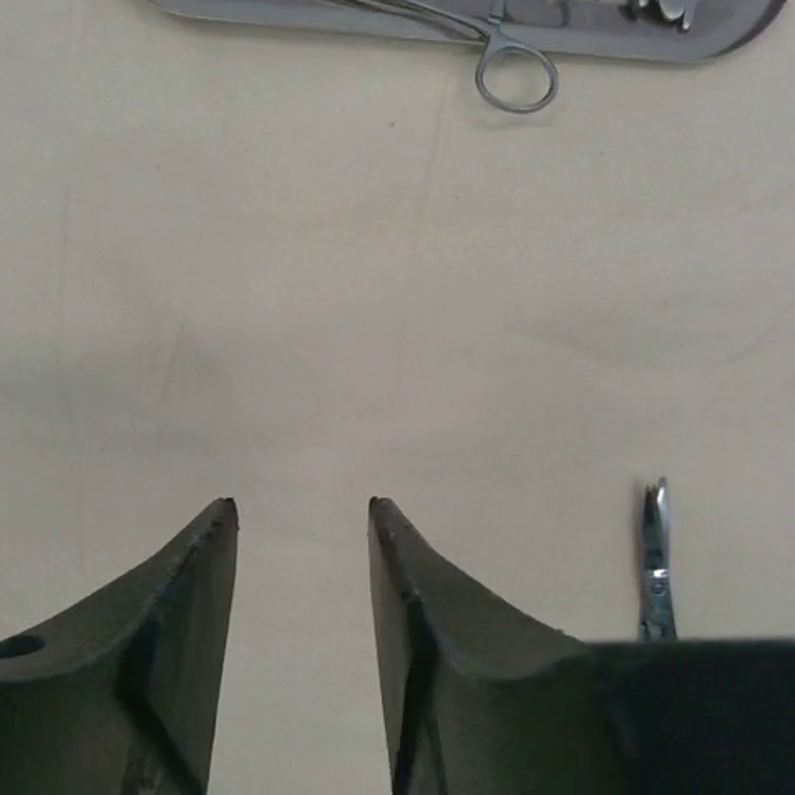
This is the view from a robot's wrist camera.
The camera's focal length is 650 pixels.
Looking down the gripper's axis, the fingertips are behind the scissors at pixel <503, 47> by 17.0cm.
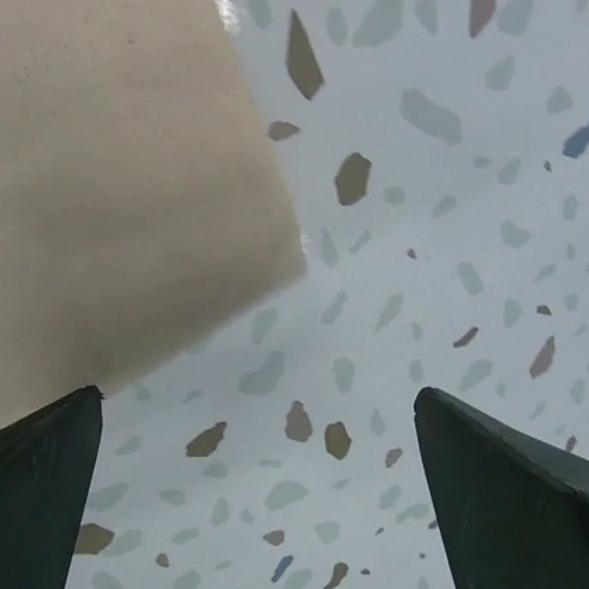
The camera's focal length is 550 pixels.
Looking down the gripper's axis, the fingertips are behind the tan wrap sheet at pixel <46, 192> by 5.8cm.
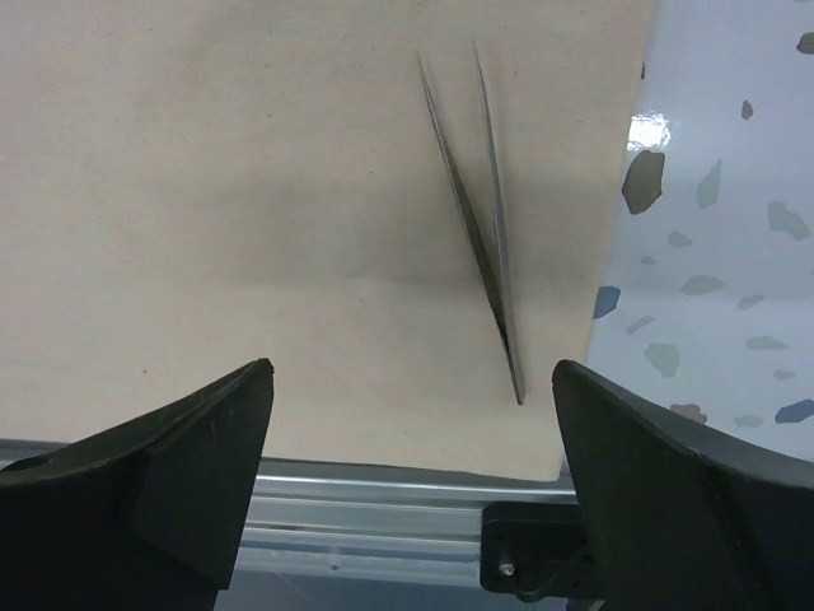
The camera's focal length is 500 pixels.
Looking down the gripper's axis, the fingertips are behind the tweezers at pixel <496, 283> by 4.1cm.
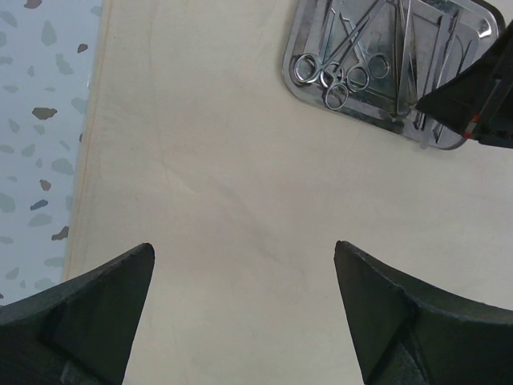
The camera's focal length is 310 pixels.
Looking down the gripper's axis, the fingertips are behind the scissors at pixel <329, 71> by 23.0cm.
